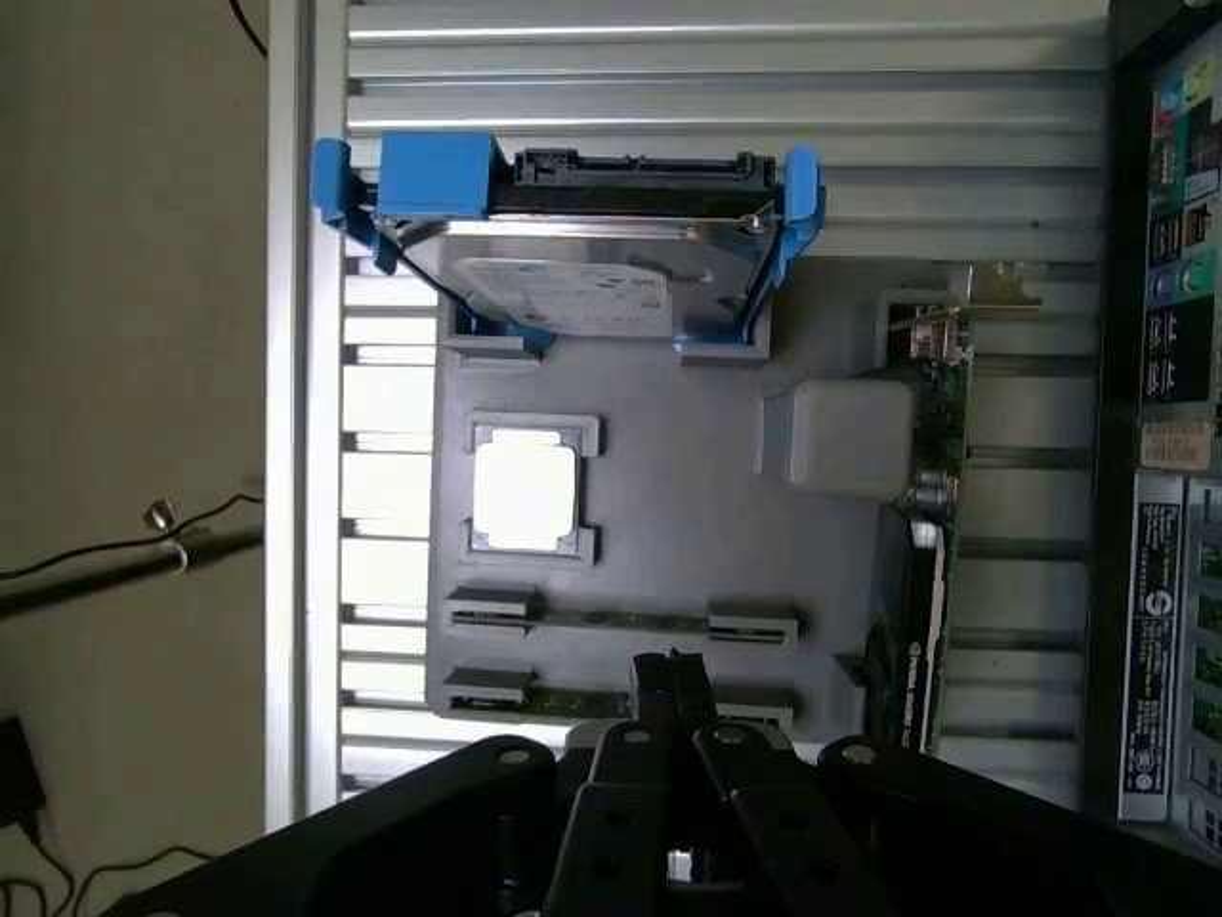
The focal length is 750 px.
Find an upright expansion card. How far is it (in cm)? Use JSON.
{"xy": [925, 575], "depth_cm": 24.5}
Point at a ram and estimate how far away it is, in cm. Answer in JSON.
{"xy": [623, 619], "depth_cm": 32.4}
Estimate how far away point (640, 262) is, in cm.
19.9
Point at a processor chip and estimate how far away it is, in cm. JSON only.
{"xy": [526, 486], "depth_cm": 31.4}
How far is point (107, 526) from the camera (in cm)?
125.0
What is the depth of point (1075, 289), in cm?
31.2
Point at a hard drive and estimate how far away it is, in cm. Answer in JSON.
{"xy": [573, 289], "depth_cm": 23.3}
